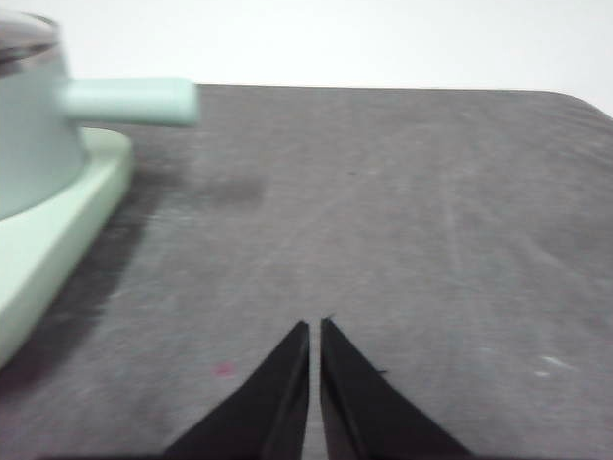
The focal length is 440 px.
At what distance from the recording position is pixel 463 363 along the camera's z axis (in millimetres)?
261

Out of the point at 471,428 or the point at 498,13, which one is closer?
the point at 471,428

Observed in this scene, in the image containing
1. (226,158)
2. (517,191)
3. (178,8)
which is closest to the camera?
(517,191)

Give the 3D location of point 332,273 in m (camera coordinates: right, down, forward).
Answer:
(0.019, 0.032, 0.325)

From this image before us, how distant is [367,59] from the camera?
2.233 feet

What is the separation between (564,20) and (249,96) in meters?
0.477

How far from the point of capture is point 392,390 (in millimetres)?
84

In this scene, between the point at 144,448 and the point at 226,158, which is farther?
the point at 226,158

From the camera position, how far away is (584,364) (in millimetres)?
262

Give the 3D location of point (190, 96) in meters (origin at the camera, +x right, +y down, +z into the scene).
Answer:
(-0.075, -0.087, 0.289)

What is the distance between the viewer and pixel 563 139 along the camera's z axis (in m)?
0.549

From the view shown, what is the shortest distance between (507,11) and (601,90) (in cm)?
21.4

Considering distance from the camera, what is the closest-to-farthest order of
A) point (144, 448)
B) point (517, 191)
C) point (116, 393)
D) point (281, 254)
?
1. point (144, 448)
2. point (116, 393)
3. point (281, 254)
4. point (517, 191)

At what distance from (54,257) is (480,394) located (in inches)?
9.79

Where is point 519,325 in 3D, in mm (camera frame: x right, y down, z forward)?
(138, 62, 288)

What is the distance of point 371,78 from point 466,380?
0.549 meters

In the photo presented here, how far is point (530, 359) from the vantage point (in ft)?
0.868

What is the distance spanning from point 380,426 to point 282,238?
290mm

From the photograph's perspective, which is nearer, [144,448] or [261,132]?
[144,448]

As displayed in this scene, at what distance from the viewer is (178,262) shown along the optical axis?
1.084ft

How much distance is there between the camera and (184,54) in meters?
0.673

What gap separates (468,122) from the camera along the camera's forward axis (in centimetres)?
58.8

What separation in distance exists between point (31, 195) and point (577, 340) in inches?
13.89
